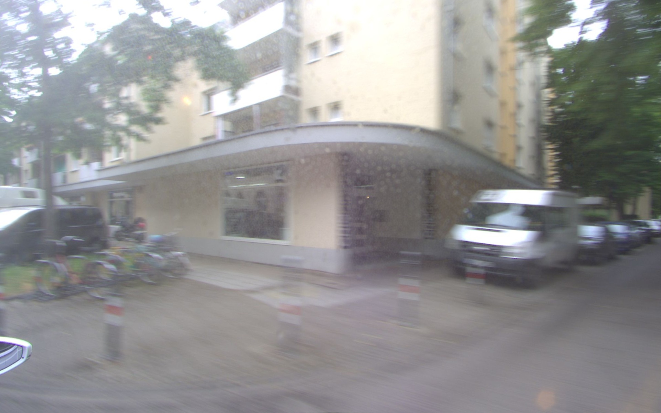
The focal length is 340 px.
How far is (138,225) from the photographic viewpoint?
16.6m

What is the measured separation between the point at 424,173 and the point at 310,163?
4605 mm

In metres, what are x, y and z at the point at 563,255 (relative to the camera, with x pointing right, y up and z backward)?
(6.31, -1.13, -9.18)

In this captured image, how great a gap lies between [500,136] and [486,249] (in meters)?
12.4

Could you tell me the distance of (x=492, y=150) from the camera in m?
17.4

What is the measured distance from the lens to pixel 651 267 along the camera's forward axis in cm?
1167

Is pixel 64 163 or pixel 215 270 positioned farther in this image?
pixel 64 163

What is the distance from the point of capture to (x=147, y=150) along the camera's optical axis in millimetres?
19674

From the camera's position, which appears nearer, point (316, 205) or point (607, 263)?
point (316, 205)

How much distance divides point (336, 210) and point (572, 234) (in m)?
6.89

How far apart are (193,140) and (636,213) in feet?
220

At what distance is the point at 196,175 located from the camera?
41.9 ft

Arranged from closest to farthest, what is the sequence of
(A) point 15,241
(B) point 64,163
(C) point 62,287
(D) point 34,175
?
(C) point 62,287
(A) point 15,241
(B) point 64,163
(D) point 34,175

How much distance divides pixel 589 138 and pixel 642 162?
188 inches

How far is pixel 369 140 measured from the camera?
23.6 feet

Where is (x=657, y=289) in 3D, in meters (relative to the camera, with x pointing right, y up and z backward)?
(7.60, -1.72, -7.86)

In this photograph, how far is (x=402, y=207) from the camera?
1224 centimetres

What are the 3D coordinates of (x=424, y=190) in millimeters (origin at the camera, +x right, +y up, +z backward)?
(3236, 739, -11727)

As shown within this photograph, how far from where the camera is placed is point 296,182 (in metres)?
9.44

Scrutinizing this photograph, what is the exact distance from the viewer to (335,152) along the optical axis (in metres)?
8.48

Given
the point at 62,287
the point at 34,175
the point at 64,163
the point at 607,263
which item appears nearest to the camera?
the point at 62,287

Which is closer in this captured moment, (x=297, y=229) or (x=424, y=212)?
(x=297, y=229)

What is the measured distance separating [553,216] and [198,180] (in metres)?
11.4
